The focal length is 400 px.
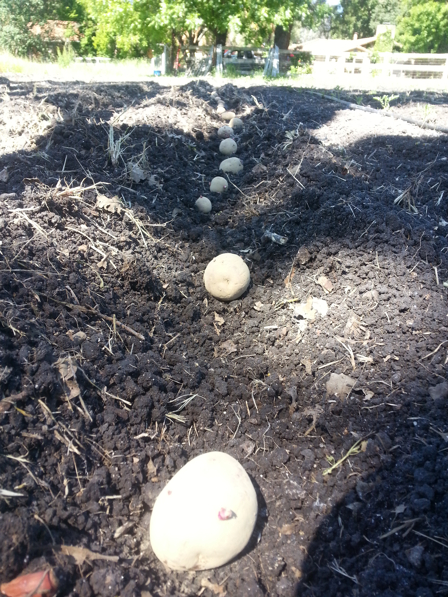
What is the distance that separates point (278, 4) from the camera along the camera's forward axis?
1606 centimetres

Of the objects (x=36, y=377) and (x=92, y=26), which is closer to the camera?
(x=36, y=377)

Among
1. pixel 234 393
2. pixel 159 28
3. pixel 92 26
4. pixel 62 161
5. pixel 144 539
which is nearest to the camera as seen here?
pixel 144 539

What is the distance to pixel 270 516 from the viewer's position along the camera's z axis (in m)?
2.13

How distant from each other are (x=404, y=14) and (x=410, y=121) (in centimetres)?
4337

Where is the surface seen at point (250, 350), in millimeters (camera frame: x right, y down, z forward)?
(200, 395, 3037)

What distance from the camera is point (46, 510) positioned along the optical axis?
1.77 m

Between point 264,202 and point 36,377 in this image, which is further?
point 264,202

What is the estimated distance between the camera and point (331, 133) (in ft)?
20.0

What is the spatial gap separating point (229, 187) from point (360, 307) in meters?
2.43

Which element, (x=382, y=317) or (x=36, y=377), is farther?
(x=382, y=317)

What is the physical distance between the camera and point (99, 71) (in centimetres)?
1550

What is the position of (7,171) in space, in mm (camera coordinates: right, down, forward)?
(-1927, -1128, 3551)

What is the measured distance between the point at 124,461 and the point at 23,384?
67 centimetres

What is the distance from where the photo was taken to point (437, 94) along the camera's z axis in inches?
390

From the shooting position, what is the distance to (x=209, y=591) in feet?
6.11

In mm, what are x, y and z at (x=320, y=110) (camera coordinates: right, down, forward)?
(1774, -3459, 7320)

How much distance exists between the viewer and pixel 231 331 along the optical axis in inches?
127

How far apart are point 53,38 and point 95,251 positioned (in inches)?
1316

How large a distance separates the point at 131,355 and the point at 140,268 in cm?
87

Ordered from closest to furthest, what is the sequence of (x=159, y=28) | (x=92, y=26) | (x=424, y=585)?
(x=424, y=585), (x=159, y=28), (x=92, y=26)

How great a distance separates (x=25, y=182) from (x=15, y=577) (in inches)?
116

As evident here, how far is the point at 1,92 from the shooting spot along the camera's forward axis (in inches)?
243
